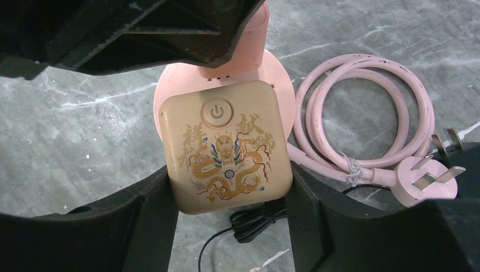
With one ping from a sonar on the camera, would it pick up the echo off the cream cube adapter after the one off the three-pronged plug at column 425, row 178?
no
If the cream cube adapter and the three-pronged plug swapped places, would the cream cube adapter end up closer to the camera than it is now?
no
Between the cream cube adapter and the three-pronged plug, which would min() with key set to pixel x return, the three-pronged plug or the cream cube adapter?
the cream cube adapter
Moving the center of a region of interest from the cream cube adapter over to the three-pronged plug, is the horizontal move to the right or left?
right
